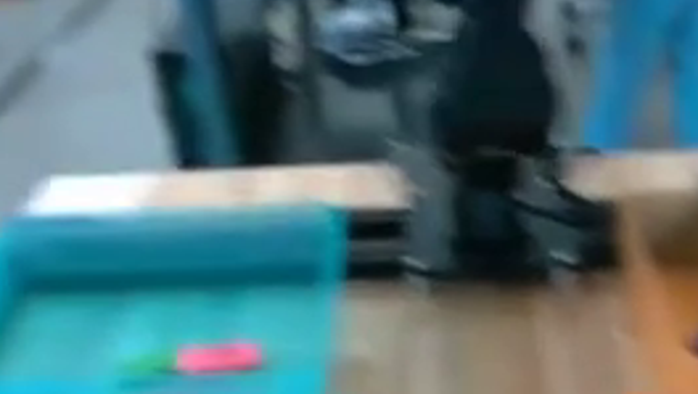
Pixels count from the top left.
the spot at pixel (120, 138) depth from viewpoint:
302 cm.
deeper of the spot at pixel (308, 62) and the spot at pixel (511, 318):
The spot at pixel (308, 62).
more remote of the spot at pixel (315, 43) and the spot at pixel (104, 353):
The spot at pixel (315, 43).
